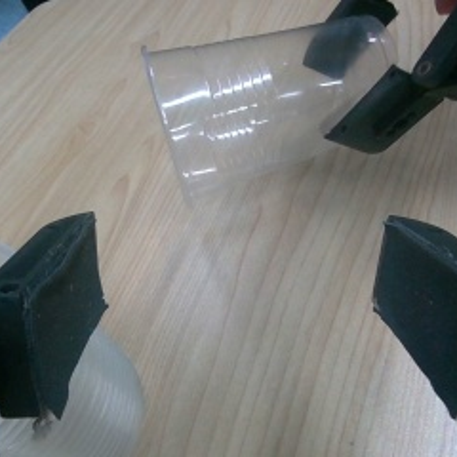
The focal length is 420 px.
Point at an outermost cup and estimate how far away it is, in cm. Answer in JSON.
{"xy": [248, 107], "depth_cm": 16.8}
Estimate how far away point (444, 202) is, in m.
0.207
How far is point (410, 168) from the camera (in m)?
0.224
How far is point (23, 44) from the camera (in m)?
0.421
